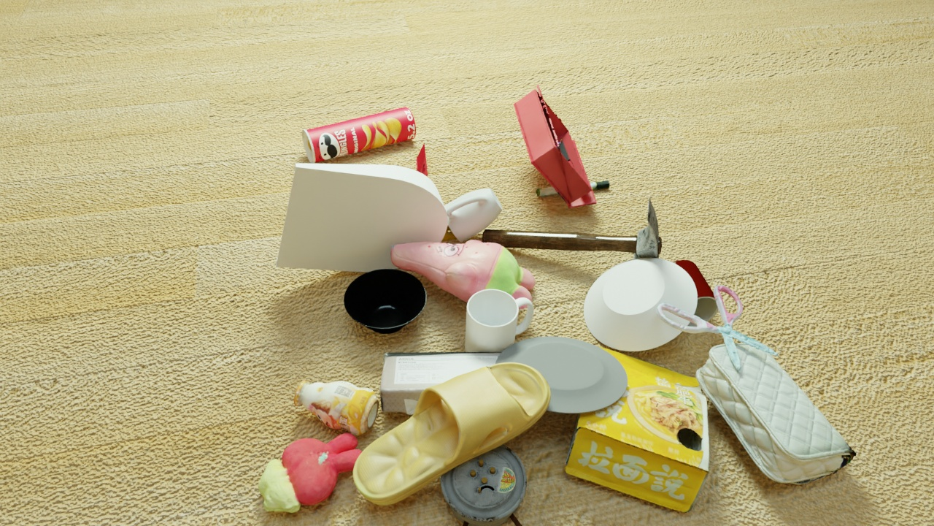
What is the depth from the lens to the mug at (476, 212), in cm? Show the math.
Edges: (448, 227), (497, 198)
Physical span across the view ≈ 9.8 cm
Apparent span = √((497 − 448)² + (227 − 198)²) = 57 px
Focal length ≈ 670 px
Depth = focal length × physical span ÷ apparent span = 670 × 9.8 ÷ 57 = 115.2 cm
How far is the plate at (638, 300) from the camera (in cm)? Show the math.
Edges: (583, 305), (697, 305)
Physical span across the view ≈ 17.4 cm
Apparent span = 697 − 583 = 114 px
Depth = focal length × physical span ÷ apparent span = 670 × 17.4 ÷ 114 = 102.3 cm
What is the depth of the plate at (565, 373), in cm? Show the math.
Edges: (497, 362), (619, 362)
Physical span across the view ≈ 16.5 cm
Apparent span = 619 − 497 = 122 px
Depth = focal length × physical span ÷ apparent span = 670 × 16.5 ÷ 122 = 90.6 cm
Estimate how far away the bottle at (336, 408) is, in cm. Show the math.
Edges: (295, 392), (376, 416)
Physical span across the view ≈ 11.2 cm
Apparent span = √((376 − 295)² + (416 − 392)²) = 84 px
Depth = focal length × physical span ÷ apparent span = 670 × 11.2 ÷ 84 = 89.3 cm
